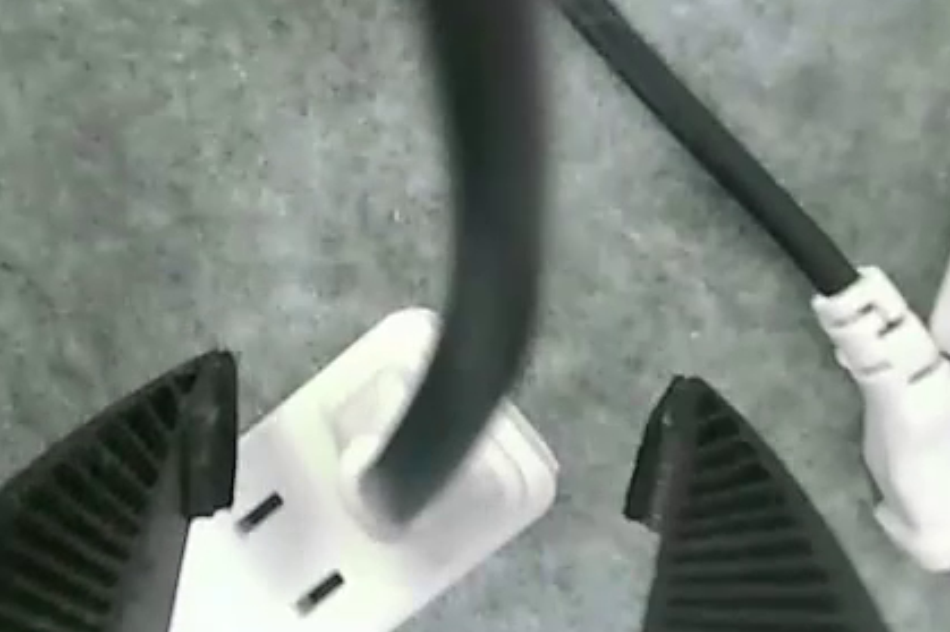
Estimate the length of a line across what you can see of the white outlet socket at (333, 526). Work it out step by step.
True span: about 3.3 cm
Edges: (251, 426), (408, 617)
Span in pixels = sqrt((408 - 251)^2 + (617 - 426)^2) = 247 px
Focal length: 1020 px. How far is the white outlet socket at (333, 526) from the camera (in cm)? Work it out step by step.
Distance = focal length * true span / span in pixels = 1020 * 3.3 / 247 = 13.6 cm
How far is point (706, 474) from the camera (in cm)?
10.7
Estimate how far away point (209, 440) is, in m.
0.114
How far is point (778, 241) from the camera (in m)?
0.133
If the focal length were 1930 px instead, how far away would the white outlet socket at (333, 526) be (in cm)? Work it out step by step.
Distance = focal length * true span / span in pixels = 1930 * 3.3 / 247 = 25.8 cm
